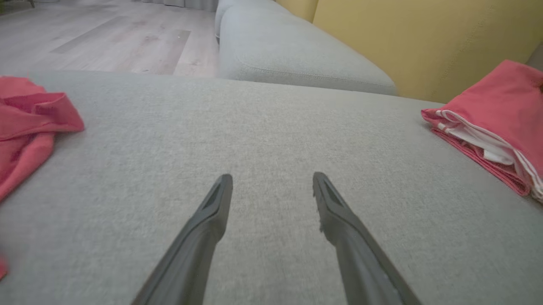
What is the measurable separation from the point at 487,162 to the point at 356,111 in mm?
189

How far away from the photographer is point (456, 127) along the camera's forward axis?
0.293m

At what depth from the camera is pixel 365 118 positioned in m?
0.308

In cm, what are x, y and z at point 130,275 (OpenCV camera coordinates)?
(-8.2, 6.7, 11.8)

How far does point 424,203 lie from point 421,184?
0.028 metres

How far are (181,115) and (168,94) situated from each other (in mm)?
59

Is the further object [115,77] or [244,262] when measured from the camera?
[115,77]

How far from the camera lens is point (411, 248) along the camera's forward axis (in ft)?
0.535

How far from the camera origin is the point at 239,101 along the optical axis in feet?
0.941

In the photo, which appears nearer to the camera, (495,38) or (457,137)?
(457,137)

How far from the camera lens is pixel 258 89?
330 millimetres

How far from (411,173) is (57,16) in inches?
114.41

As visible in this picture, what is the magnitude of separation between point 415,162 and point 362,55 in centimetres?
77.1

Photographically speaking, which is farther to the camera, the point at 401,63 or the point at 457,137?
the point at 401,63

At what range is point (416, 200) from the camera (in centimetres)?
20.0

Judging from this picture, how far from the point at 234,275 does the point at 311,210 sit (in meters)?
0.076

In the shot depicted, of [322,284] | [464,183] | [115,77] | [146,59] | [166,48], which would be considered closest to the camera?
[322,284]

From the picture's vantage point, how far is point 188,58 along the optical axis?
143.4cm

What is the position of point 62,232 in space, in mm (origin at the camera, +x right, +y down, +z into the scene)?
(-134, 45, 126)

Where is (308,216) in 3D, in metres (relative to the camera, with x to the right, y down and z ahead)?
(0.030, 0.044, 0.166)

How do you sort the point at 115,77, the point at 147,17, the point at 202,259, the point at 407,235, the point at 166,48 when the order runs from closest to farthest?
the point at 202,259
the point at 407,235
the point at 115,77
the point at 166,48
the point at 147,17

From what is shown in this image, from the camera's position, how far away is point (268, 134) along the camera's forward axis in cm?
23.4

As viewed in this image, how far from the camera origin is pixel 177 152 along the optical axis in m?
0.192
